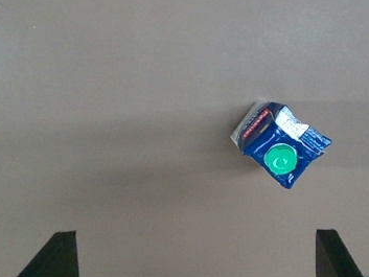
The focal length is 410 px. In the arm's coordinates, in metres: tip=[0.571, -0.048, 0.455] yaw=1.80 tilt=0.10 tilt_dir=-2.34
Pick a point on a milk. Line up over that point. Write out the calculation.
Milk: at (282, 144)
Where the gripper would land: (229, 117)
Gap right in the picture ≈ 0.061 m
Gap up in the picture ≈ -0.007 m
Picture right, in the arm's axes = (cos(yaw), sin(yaw)) = (cos(1.80), sin(1.80)) = (-0.227, 0.974)
Picture up, in the arm's axes = (-sin(yaw), cos(yaw)) = (-0.974, -0.227)
Move = gap right * picture right + gap up * picture up = 0.061 * (-0.227, 0.974) + (-0.007) * (-0.974, -0.227) = (-0.007, 0.061) m
New position = tip + move = (0.571, -0.048) + (-0.007, 0.061) = (0.564, 0.013) m
Distance to move = sqrt((-0.007)^2 + 0.061^2) = 0.061 m
Lined up to begin with (within 0.02 m)? 0.061 >= 0.02, so no
